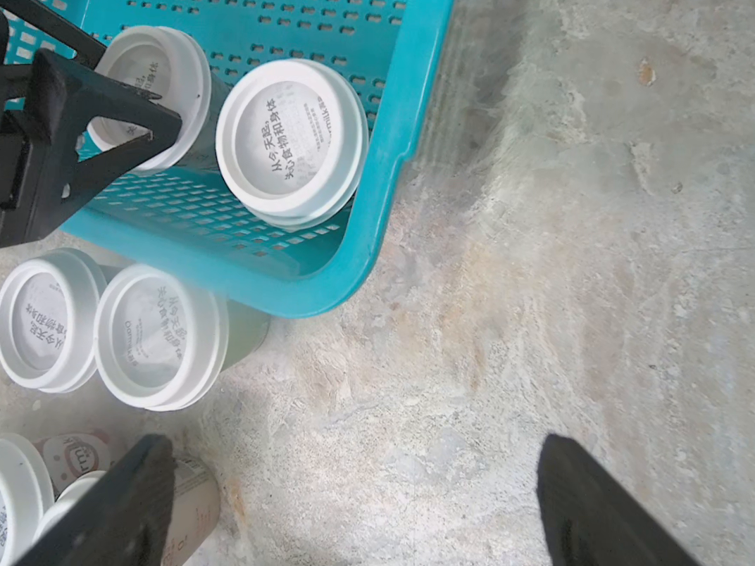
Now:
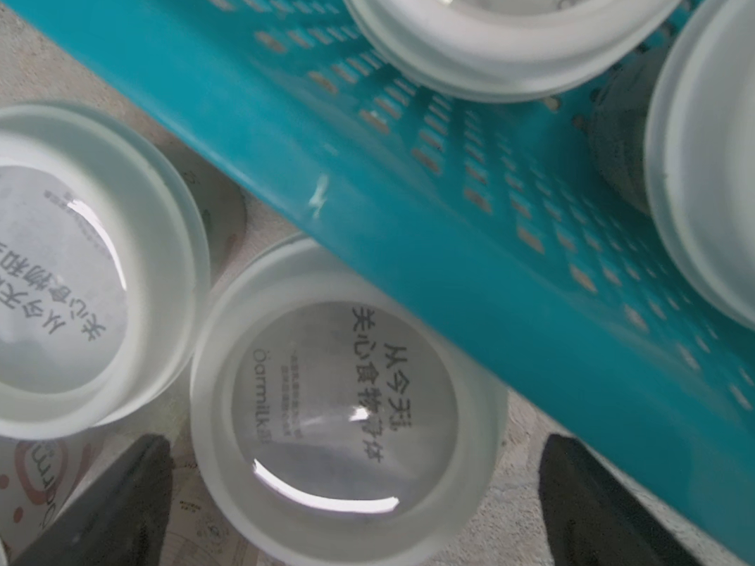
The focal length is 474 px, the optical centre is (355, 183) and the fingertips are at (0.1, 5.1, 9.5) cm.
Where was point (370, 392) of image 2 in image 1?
[165, 320]
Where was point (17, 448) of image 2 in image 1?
[67, 448]
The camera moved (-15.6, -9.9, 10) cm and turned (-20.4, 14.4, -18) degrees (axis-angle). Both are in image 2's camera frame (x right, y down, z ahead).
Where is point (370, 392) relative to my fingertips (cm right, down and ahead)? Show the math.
In image 1: (165, 320)
Lens distortion: small
With the camera's turn undone = (165, 320) rotated by (20.4, -14.4, 18) degrees = (2, 62)
Parallax in x = 2 - 370 = -368 px
Pixels from centre = 2 - 355 = -353 px
Depth = (focal length * move right - pixels from centre * move ahead) / parallax = (474 * (-15.6) - (-353) * 10) / (-368) = (-7394.4 - (-3530)) / (-368) = -3864.4 / (-368) = 10.5 cm
Right of the camera ~ 0.3 cm
Down from the camera ~ 4.3 cm
Offset = (right, down, depth) - fingertips = (0.3, 4.3, 10.5) - (0.1, 5.1, 9.5) = (0.2, -0.8, 1.0) cm
Would closing now pinch that exact spot? maybe
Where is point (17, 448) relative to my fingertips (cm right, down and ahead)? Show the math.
In image 1: (67, 448)
Lens distortion: small
With the camera's turn undone = (67, 448) rotated by (20.4, -14.4, 18) degrees = (-140, 164)
Parallax in y = 164 - 448 = -284 px
Pixels from centre = 164 - 183 = -19 px
Depth = (focal length * move down - pixels from centre * move ahead) / parallax = (474 * (-9.9) - (-19) * 10) / (-284) = (-4692.6 - (-190)) / (-284) = -4502.6 / (-284) = 15.9 cm
Right of the camera ~ -11.4 cm
Down from the camera ~ 8.3 cm
Offset = (right, down, depth) - fingertips = (-11.4, 8.3, 15.9) - (0.1, 5.1, 9.5) = (-11.5, 3.2, 6.4) cm
Would closing now pinch that exact spot? no
